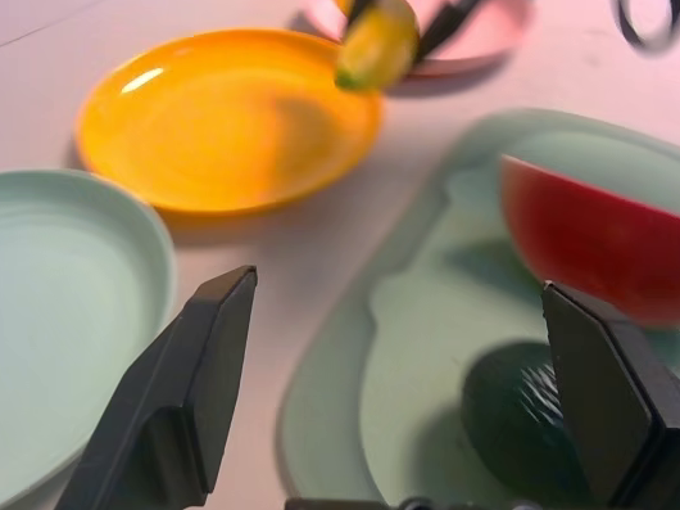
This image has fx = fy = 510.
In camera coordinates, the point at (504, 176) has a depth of 22.0 cm.
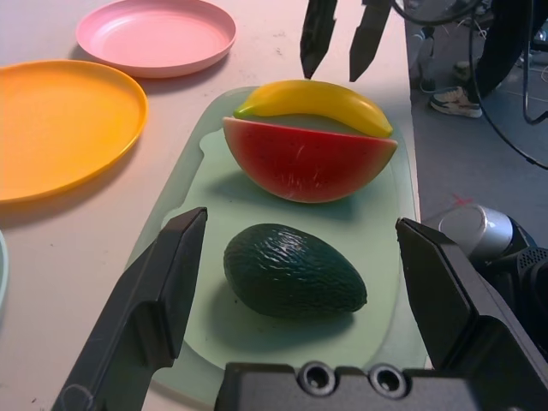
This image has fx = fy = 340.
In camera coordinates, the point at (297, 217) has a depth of 25.9 cm.
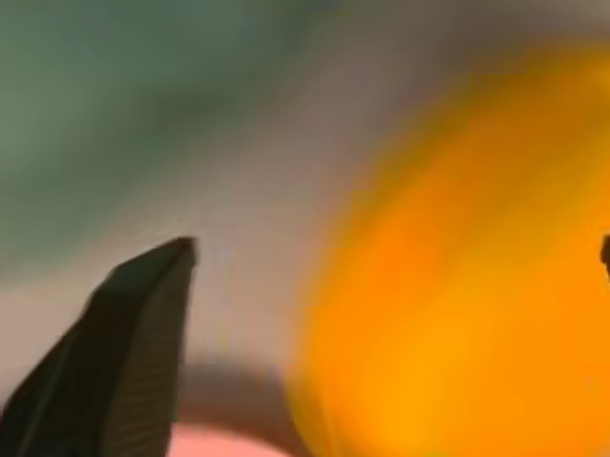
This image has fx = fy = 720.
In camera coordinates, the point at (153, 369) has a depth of 10.4 cm.
